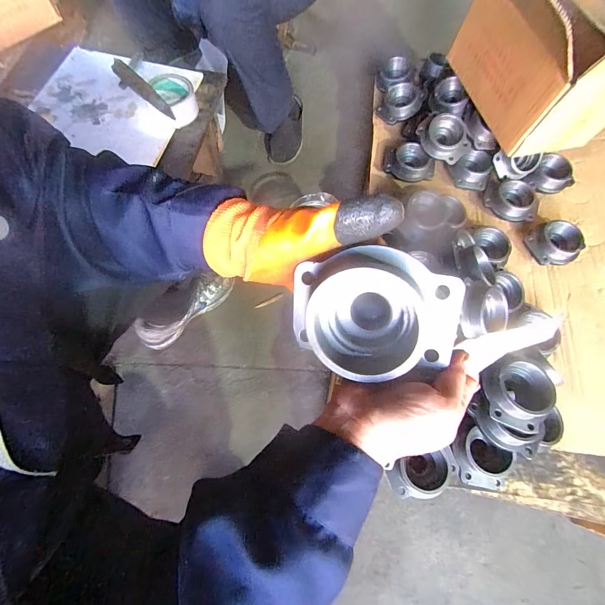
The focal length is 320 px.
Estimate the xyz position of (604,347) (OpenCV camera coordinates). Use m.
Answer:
(0.652, 0.098, 0.696)

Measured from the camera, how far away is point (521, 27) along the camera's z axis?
23.94 inches

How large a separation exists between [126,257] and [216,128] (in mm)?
619

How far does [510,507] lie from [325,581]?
2.397 ft

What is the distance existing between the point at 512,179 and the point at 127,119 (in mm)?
897

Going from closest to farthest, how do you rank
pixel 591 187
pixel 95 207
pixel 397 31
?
pixel 95 207, pixel 591 187, pixel 397 31

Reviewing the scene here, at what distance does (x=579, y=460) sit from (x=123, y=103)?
1.16 m

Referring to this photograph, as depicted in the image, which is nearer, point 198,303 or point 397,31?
point 198,303

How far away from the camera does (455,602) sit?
64.2 cm

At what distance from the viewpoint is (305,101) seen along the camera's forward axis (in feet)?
3.84

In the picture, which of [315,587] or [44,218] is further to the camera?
[44,218]

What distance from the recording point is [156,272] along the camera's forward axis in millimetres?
290

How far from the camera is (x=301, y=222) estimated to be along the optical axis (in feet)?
0.75

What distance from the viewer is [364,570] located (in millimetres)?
661

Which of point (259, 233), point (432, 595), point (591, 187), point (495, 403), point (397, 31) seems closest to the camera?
point (259, 233)

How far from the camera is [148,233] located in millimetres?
267

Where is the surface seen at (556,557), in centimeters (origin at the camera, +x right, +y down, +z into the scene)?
(53.1, 53.3, 67.4)

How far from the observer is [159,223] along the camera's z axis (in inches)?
10.17

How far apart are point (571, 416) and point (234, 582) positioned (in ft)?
2.36

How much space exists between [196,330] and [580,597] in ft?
3.25

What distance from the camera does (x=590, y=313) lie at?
2.349 feet

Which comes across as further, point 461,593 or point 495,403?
point 461,593

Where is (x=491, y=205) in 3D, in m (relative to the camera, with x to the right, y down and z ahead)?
(0.458, -0.236, 0.783)
